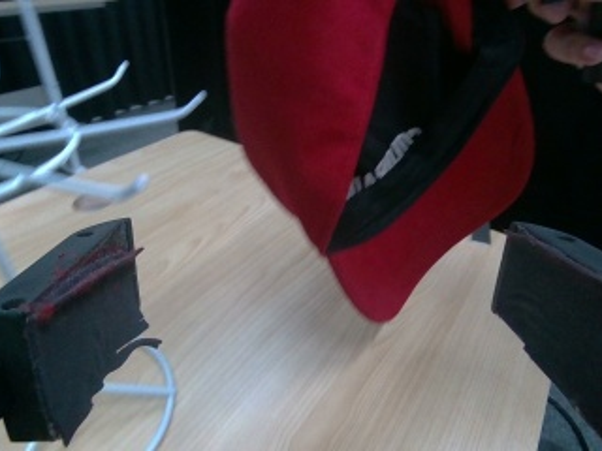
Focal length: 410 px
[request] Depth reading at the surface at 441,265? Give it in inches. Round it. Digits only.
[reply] 17
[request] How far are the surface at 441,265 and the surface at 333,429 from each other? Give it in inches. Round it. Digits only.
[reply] 9
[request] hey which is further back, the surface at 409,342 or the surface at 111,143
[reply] surface at 111,143
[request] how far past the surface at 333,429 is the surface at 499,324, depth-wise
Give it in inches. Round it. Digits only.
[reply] 4
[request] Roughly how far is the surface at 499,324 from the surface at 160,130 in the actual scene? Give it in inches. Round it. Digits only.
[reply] 88
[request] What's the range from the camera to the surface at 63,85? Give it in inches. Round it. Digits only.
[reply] 82
